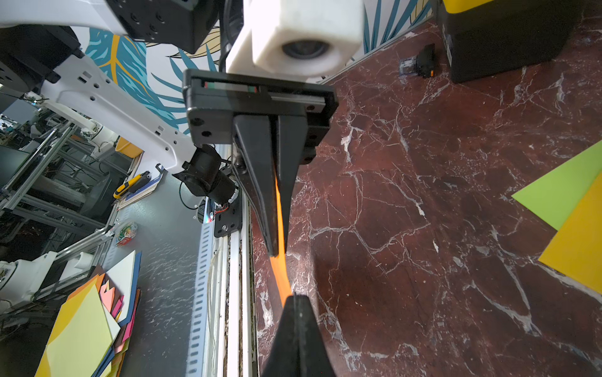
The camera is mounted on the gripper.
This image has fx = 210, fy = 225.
Query: Is point (478, 86) less than 160 millimeters away from where the picture was taken?
A) Yes
B) No
Result: B
Query: distance camera point (379, 330)
A) 590 millimeters
B) 2716 millimeters
C) 1266 millimeters
D) 275 millimeters
Result: D
Query: Who's closer to the camera, point (440, 361) or point (145, 183)?
A) point (145, 183)
B) point (440, 361)
Result: B
